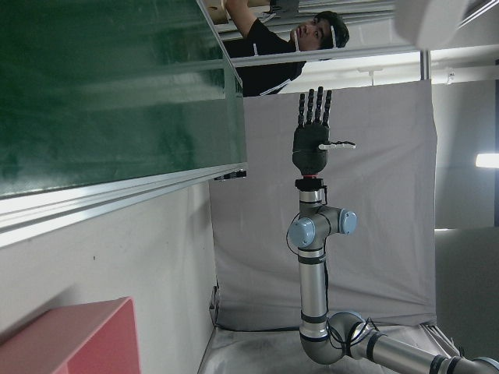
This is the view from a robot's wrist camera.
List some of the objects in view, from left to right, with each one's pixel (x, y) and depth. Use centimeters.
1. pink box: [96, 337], 48.8 cm
2. black plastic part: [303, 260], 105.1 cm
3. black plastic part: [306, 184], 114.2 cm
4. black plastic part: [307, 157], 113.1 cm
5. black plastic part: [321, 319], 106.7 cm
6. black plastic part: [376, 336], 110.0 cm
7. grey curtain: [383, 271], 151.6 cm

